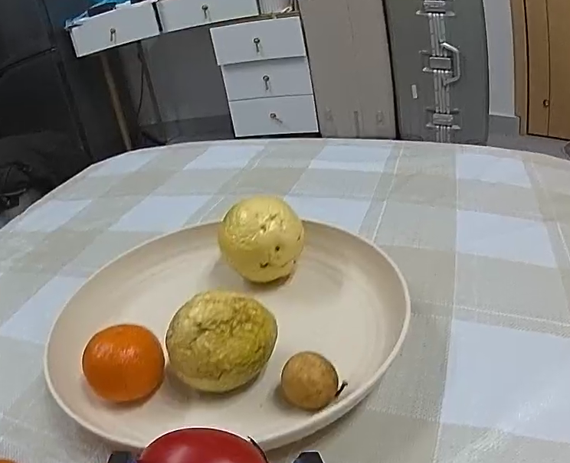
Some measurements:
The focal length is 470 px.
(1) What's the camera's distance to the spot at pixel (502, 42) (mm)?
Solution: 2862 millimetres
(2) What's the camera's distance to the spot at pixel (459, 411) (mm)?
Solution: 206 millimetres
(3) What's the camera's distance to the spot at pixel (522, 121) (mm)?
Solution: 3068 millimetres
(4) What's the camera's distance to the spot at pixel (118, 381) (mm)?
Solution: 210 millimetres
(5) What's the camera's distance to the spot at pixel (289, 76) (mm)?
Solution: 2292 millimetres
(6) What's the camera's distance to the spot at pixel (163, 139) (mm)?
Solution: 3403 millimetres
